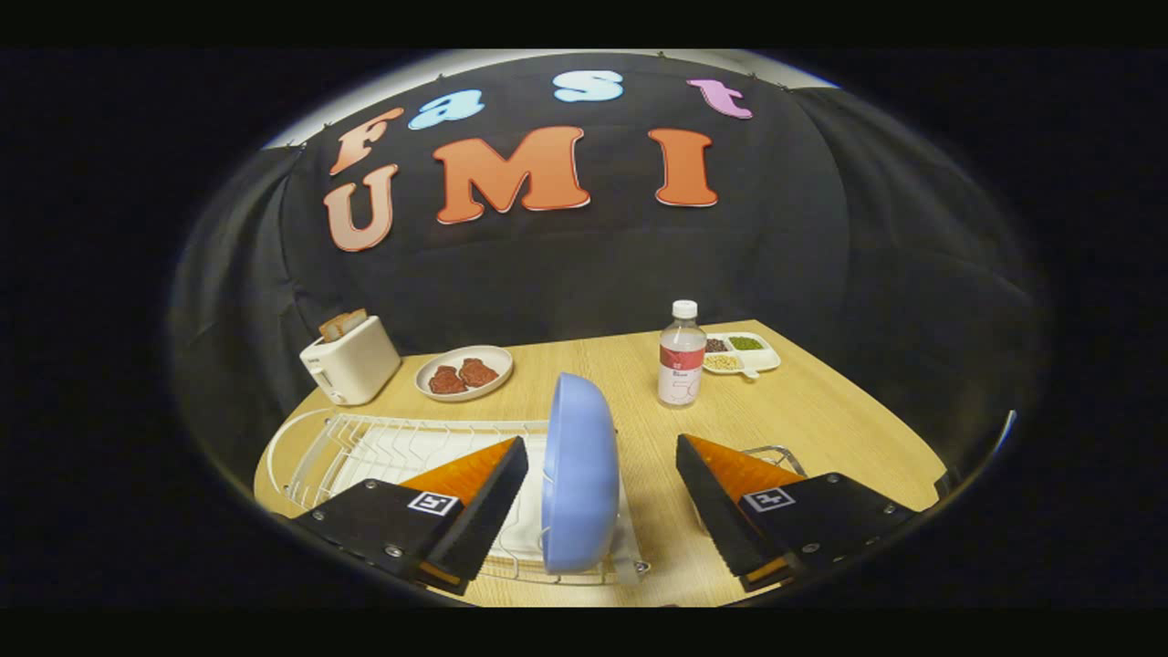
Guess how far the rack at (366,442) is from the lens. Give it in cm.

34.8 cm

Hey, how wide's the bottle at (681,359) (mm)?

58 mm

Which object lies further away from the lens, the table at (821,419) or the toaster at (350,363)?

the toaster

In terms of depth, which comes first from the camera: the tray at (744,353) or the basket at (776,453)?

the basket

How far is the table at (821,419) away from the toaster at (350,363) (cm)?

80.7 cm

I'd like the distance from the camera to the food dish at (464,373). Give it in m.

0.536 m

